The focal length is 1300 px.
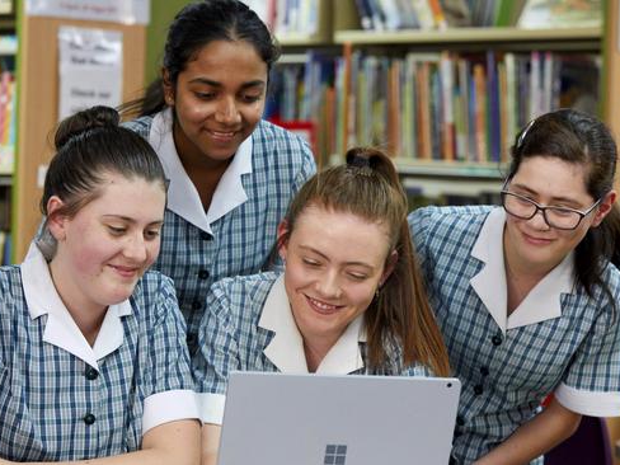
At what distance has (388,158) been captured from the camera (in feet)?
7.46

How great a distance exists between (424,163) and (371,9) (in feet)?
2.02

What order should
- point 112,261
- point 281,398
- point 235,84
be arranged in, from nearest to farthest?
point 281,398, point 112,261, point 235,84

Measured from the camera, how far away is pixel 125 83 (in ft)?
12.4

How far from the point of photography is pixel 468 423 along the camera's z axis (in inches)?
96.1

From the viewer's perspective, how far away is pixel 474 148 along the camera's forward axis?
4.56 m

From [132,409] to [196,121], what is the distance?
1.81 ft

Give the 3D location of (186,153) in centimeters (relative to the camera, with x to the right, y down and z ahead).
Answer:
(-23, -15, 247)

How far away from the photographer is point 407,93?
466cm

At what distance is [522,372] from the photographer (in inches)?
93.9

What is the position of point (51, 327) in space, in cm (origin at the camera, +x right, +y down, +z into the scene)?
(-40, 14, 199)

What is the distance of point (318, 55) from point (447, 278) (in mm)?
2549

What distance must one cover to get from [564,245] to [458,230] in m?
0.28

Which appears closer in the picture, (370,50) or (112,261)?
(112,261)

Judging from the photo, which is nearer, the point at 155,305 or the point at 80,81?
the point at 155,305

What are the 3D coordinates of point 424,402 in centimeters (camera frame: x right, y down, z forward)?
(15, 22, 169)

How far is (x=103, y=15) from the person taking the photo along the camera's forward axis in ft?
12.2

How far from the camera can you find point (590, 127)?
2.27 metres

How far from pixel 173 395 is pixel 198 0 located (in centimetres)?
86

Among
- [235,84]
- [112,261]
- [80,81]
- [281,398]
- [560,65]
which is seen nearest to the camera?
[281,398]

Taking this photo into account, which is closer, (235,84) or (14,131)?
(235,84)

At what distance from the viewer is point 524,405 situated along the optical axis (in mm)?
2465

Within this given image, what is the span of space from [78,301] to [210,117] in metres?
0.45
